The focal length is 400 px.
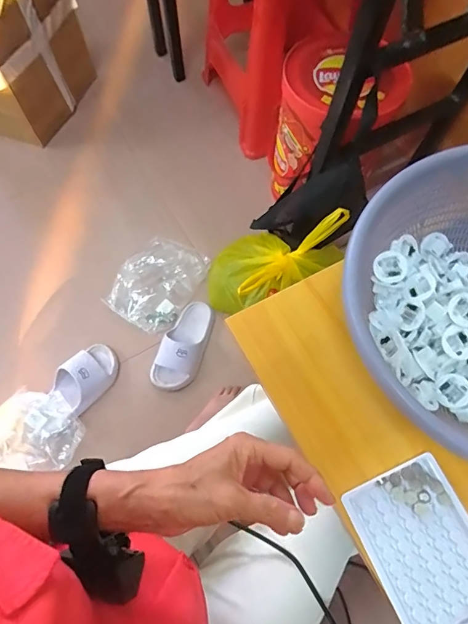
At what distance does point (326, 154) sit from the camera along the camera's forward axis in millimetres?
753

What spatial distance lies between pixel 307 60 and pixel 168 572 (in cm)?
93.3

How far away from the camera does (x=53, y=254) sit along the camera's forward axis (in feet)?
4.760

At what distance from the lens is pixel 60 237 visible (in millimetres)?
1433

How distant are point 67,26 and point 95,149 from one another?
339mm

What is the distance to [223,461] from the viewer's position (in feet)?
0.955

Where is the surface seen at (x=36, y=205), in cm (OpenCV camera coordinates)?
(-66.1, -35.6, 134.7)

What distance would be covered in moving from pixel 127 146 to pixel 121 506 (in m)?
1.319

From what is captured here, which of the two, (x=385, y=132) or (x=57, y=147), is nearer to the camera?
(x=385, y=132)

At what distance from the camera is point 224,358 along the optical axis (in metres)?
0.947

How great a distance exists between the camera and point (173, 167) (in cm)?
141.2

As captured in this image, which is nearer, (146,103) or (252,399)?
(252,399)

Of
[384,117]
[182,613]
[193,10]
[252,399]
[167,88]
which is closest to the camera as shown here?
[182,613]

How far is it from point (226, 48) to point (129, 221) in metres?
0.640

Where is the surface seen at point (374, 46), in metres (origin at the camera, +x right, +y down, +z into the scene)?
(0.199, -0.377, 0.572)

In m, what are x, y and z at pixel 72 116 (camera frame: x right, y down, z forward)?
(-0.512, -0.624, 1.284)

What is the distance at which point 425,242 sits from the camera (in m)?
0.441

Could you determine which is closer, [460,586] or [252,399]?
[460,586]

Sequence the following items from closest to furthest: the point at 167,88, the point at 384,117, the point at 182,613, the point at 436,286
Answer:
the point at 182,613 < the point at 436,286 < the point at 384,117 < the point at 167,88

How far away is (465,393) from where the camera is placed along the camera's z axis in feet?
1.269

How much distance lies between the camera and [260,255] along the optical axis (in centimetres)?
88.0

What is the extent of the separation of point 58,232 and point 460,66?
1.254 m

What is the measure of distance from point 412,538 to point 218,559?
235 mm
